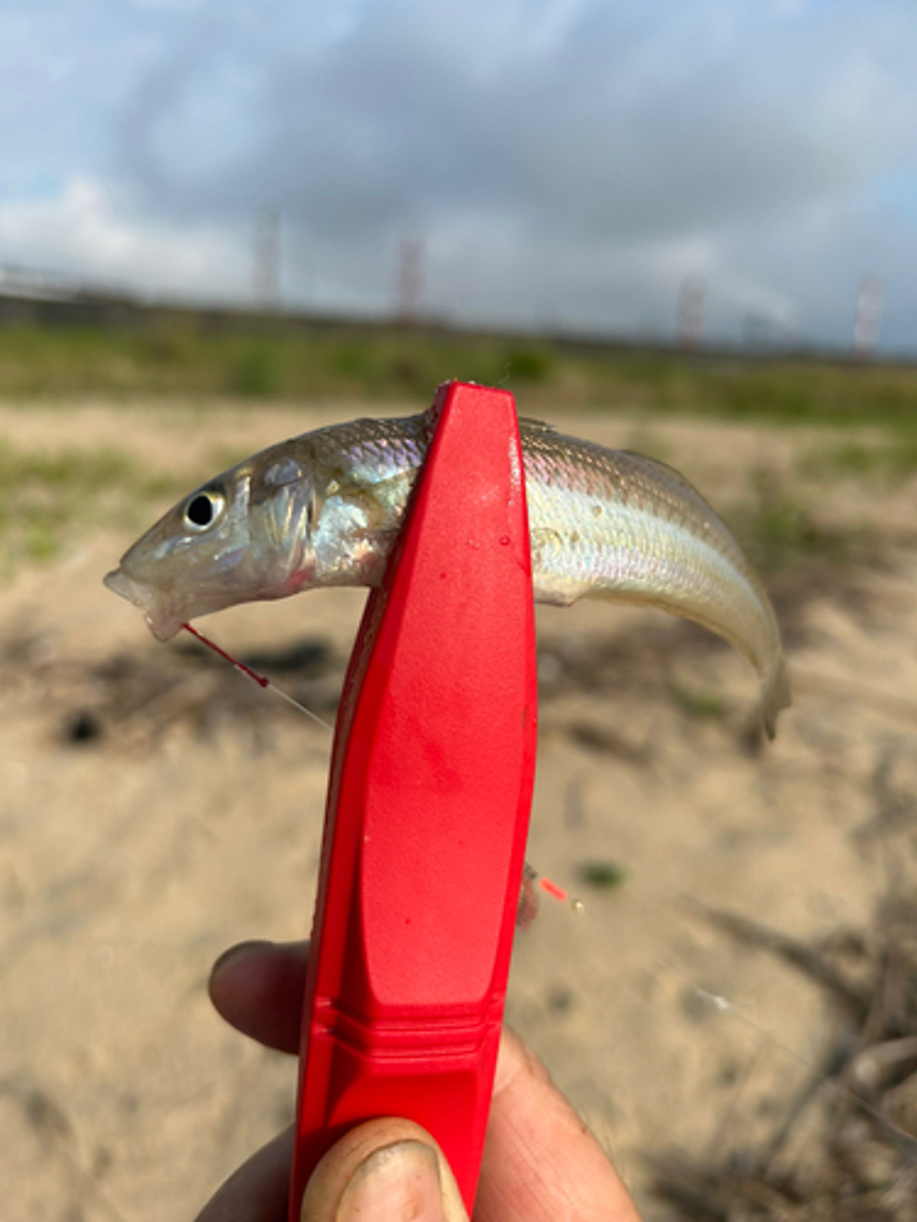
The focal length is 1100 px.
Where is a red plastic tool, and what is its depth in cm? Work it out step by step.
Location: (429, 810)
Edges: (297, 1220), (480, 392)
Apparent size = sqrt((480 - 297)^2 + (1220 - 392)^2) = 848 px
True size ≈ 12.5 cm
Distance = focal length * true size / apparent size = 1100 * 12.5 / 848 = 16.2 cm
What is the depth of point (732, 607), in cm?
20.8
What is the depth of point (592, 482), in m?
0.18
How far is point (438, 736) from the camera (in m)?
0.16
